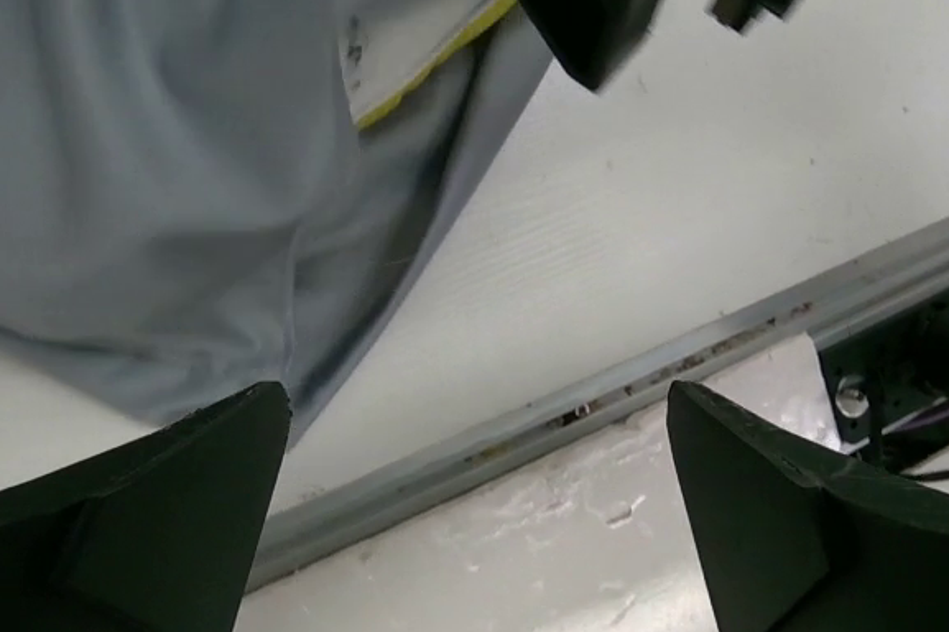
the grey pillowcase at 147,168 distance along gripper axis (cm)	10.2
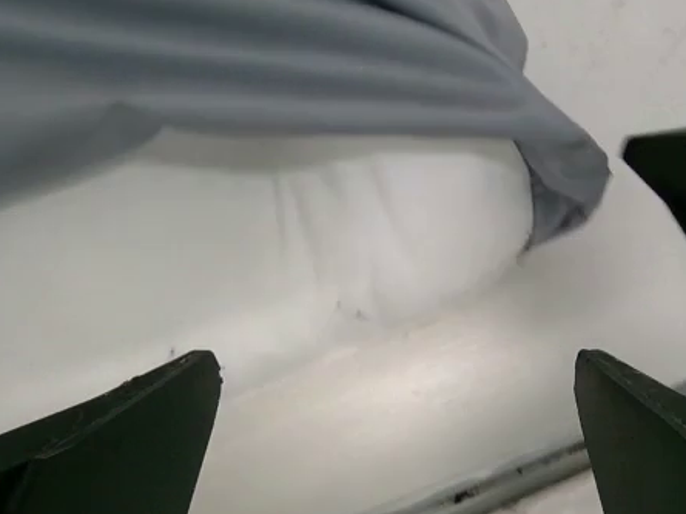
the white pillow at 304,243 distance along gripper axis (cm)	14.6
